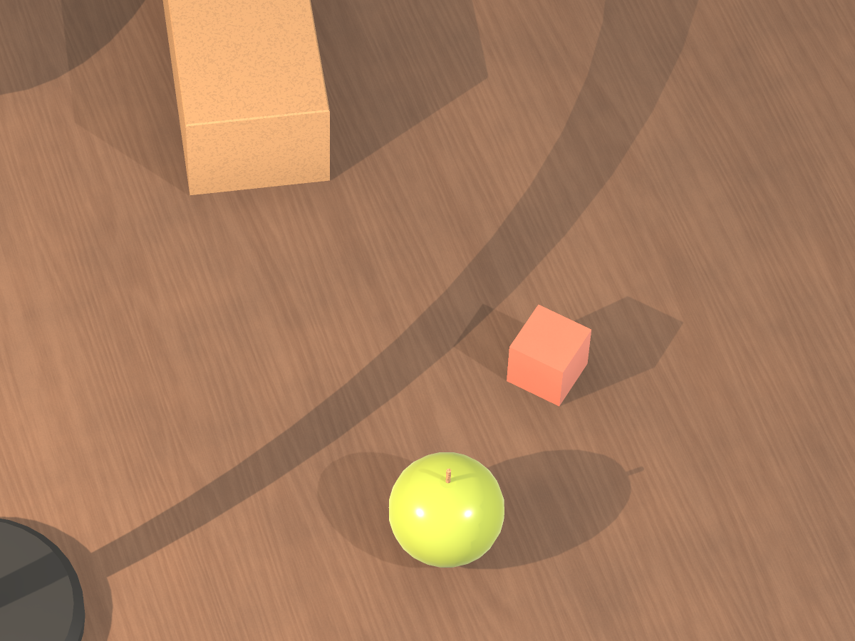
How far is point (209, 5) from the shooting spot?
1.773 m

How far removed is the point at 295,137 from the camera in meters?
1.746

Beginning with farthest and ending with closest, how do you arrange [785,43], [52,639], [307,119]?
1. [785,43]
2. [307,119]
3. [52,639]

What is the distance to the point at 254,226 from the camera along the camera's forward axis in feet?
5.786

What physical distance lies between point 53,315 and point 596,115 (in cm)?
33.8

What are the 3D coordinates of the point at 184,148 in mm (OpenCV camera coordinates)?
(-137, -97, 1770)

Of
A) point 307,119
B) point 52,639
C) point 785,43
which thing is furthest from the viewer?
point 785,43

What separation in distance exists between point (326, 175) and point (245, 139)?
2.40 inches

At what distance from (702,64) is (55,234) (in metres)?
0.393

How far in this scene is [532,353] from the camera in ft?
5.507

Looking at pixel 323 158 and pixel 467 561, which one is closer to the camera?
pixel 467 561

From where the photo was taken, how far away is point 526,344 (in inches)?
66.22

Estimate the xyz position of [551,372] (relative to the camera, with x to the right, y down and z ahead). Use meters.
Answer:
(0.067, 0.028, 1.677)

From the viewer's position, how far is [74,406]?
66.57 inches

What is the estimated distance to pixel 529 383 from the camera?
1697 millimetres

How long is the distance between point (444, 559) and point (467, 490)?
0.038m

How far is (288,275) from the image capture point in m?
1.745

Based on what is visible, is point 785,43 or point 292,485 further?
point 785,43

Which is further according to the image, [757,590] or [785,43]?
[785,43]

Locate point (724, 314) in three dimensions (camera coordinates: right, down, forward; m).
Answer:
(0.165, -0.003, 1.737)

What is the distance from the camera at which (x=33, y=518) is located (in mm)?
1650

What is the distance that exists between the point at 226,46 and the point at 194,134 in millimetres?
59

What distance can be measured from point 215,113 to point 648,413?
28.9cm
